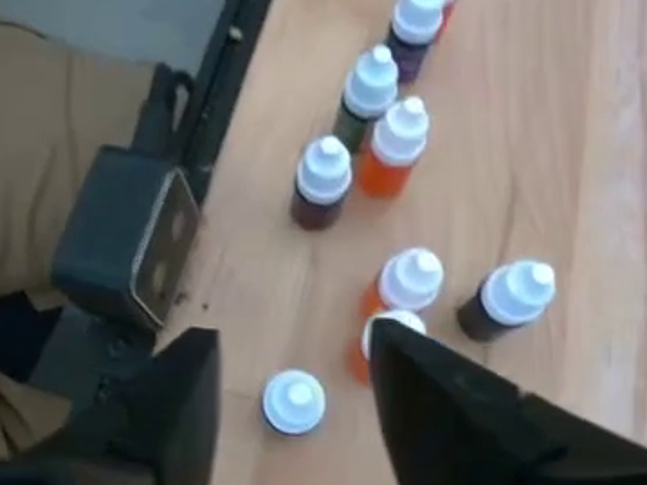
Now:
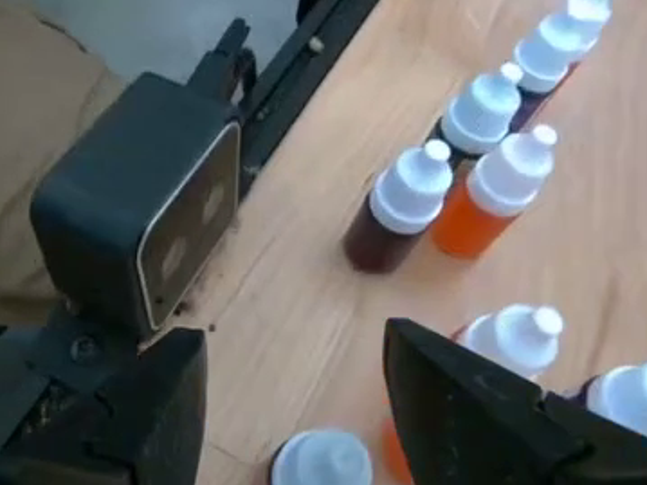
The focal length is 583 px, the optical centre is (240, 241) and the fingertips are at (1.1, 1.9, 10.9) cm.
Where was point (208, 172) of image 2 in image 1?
[167, 211]
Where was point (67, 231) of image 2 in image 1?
[82, 286]
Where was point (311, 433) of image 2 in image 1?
[286, 374]
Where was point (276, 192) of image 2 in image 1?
[230, 180]
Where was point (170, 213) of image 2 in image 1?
[147, 254]
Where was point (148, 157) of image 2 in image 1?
[122, 219]
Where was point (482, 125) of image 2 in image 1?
[373, 97]
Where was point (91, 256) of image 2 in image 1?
[102, 298]
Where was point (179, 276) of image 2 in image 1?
[168, 284]
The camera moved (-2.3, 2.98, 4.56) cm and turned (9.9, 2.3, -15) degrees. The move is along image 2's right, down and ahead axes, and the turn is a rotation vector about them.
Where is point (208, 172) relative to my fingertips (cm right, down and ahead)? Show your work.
Same point in image 1: (167, 211)
Lens distortion: small
With the camera's turn undone = (167, 211) rotated by (-9.9, -2.3, 15) degrees = (140, 290)
Disparity in y = 290 - 172 = 118 px
Pixels from centre = 290 - 241 = 49 px
Depth = (focal length × move down - pixels from centre × move ahead) / disparity = (583 × 2.98 - 49 × 4.56) / 118 = (1737.34 - 223.44) / 118 = 1513.9 / 118 = 12.8 cm
Right of the camera = (x - centre x) × depth / focal length = (208 - 240) × 12.8 / 583 = -0.7 cm
Down from the camera = (y - centre y) × depth / focal length = (172 - 241) × 12.8 / 583 = -1.5 cm
From the fingertips = (right, down, depth) - fingertips = (-0.7, -1.5, 12.8) - (1.1, 1.9, 10.9) = (-1.8, -3.4, 1.9) cm
If I closed now, would that point be between the fingertips? no
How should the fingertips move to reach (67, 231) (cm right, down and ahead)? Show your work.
Same point in image 1: (82, 286)
Lens distortion: small
With the camera's turn undone = (82, 286) rotated by (-9.9, -2.3, 15) degrees = (33, 342)
Disparity in y = 342 - 231 = 111 px
Pixels from centre = 342 - 241 = 101 px
Depth = (focal length × move down - pixels from centre × move ahead) / disparity = (583 × 2.98 - 101 × 4.56) / 111 = (1737.34 - 460.56) / 111 = 1276.78 / 111 = 11.5 cm
Right of the camera = (x - centre x) × depth / focal length = (67 - 240) × 11.5 / 583 = -3.4 cm
Down from the camera = (y - centre y) × depth / focal length = (231 - 241) × 11.5 / 583 = -0.2 cm
From the fingertips = (right, down, depth) - fingertips = (-3.4, -0.2, 11.5) - (1.1, 1.9, 10.9) = (-4.5, -2.1, 0.6) cm
If I closed now, would that point be between the fingertips? maybe
